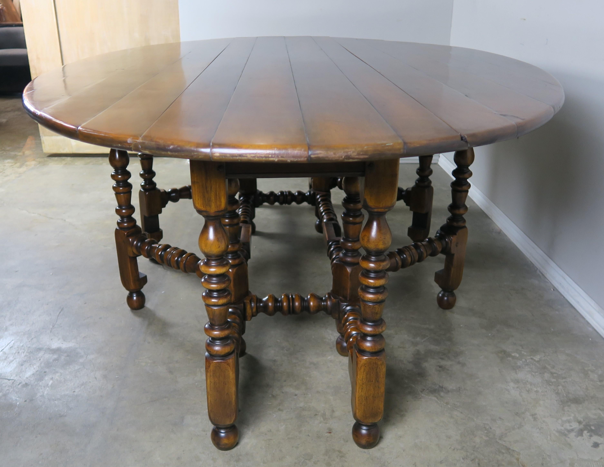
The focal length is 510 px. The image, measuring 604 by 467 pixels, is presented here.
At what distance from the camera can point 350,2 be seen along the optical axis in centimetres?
302

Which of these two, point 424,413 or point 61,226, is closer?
point 424,413

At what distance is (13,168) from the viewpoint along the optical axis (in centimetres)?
312

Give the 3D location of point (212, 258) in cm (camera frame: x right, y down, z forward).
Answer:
(-18, 5, 103)

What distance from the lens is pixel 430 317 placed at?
166cm

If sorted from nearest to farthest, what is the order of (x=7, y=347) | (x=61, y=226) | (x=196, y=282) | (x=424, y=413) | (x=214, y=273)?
(x=214, y=273)
(x=424, y=413)
(x=7, y=347)
(x=196, y=282)
(x=61, y=226)

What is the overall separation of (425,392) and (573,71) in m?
1.22

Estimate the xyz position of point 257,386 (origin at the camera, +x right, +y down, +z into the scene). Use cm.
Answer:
(-12, 40, 134)

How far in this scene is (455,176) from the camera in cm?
159

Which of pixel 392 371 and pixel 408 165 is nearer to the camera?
pixel 392 371

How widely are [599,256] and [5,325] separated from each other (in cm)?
189

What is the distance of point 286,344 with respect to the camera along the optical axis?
1527 millimetres

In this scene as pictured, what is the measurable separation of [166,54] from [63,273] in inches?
35.8

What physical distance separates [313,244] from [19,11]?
5776 millimetres

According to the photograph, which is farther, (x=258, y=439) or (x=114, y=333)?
(x=114, y=333)

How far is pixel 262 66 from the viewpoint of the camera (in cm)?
142

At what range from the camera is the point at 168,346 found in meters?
1.52

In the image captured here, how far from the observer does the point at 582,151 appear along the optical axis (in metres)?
1.69

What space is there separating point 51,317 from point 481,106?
1.44m

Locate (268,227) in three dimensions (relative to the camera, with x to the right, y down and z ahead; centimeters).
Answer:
(-16, -3, 236)

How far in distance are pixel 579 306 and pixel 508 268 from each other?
329mm

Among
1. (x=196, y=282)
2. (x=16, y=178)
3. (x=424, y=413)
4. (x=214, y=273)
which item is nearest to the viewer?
(x=214, y=273)

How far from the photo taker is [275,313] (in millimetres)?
1500
